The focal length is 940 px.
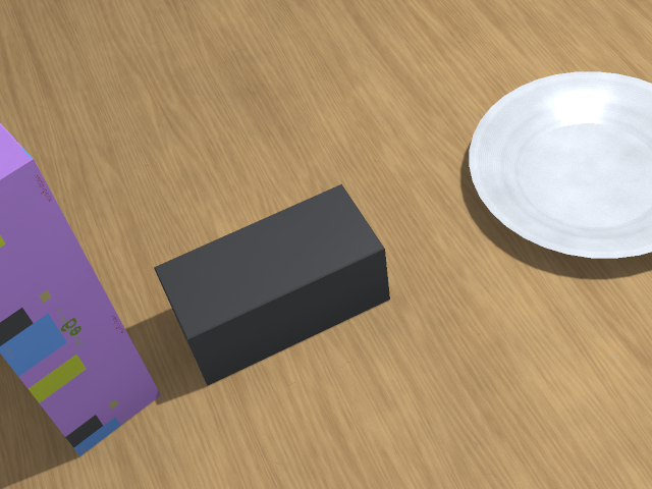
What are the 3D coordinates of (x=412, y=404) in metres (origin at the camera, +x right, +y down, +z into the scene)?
(0.050, 0.093, 0.545)

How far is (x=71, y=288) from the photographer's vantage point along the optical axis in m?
0.459

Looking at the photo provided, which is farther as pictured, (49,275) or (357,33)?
(357,33)

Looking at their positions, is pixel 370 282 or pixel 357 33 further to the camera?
pixel 357 33

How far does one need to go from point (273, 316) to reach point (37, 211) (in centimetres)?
17.2

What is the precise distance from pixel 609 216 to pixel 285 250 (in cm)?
21.4

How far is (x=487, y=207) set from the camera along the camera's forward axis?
600 millimetres

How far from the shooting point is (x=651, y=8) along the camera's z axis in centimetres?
72.1

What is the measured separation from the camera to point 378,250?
545 millimetres

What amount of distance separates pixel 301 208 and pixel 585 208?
18.8 cm

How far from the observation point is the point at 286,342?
0.571 meters

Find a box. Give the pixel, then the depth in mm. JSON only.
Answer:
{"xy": [275, 282], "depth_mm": 539}

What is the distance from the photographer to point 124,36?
2.531 feet

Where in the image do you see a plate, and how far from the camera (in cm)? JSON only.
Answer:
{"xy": [571, 163], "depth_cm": 63.4}

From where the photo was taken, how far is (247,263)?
549 millimetres

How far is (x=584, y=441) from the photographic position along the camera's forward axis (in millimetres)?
520

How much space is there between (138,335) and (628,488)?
30.5 centimetres

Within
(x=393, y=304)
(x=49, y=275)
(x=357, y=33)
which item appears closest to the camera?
(x=49, y=275)

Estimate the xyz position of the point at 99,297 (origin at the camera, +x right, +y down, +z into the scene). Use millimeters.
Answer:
(-115, 27, 476)
